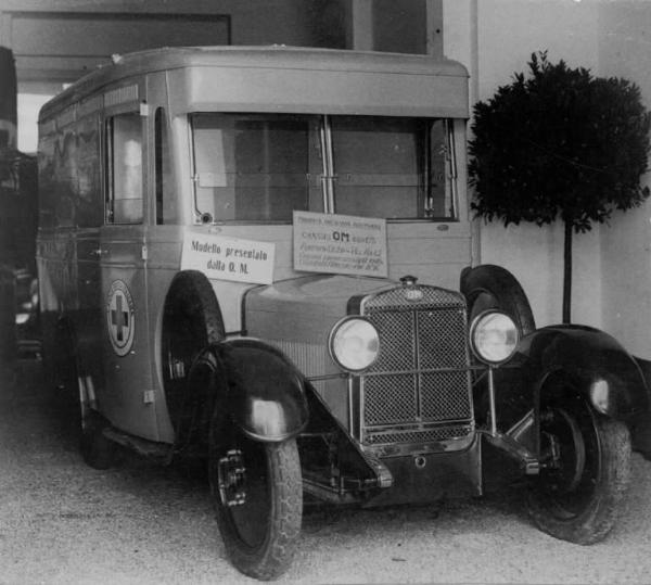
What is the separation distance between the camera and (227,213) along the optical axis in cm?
459

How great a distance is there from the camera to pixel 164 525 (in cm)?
458

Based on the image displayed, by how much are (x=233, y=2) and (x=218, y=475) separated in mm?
7019

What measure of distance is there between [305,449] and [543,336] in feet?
3.75

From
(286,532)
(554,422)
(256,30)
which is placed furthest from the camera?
(256,30)

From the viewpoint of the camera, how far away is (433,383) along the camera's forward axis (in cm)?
406

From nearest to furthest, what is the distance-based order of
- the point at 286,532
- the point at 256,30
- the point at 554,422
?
the point at 286,532, the point at 554,422, the point at 256,30

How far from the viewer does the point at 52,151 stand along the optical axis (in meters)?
6.41

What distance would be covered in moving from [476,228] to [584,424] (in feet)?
9.54

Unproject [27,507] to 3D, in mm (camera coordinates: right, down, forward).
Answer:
(-1461, 1054, 4949)

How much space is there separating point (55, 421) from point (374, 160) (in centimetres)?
353

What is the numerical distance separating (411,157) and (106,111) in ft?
5.24

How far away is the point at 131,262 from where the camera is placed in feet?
16.2

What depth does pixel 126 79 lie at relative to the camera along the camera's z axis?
494cm

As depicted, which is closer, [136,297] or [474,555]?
[474,555]

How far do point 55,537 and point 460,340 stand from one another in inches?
77.2

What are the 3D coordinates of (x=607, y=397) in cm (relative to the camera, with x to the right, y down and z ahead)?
(109, 41, 392)

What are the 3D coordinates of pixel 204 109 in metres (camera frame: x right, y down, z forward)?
(-0.54, -0.81, 4.48)

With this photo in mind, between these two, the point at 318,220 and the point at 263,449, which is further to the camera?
the point at 318,220

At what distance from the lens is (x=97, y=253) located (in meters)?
5.39

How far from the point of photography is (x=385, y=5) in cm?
816

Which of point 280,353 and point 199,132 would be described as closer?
point 280,353

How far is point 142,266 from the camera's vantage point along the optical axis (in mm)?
4812
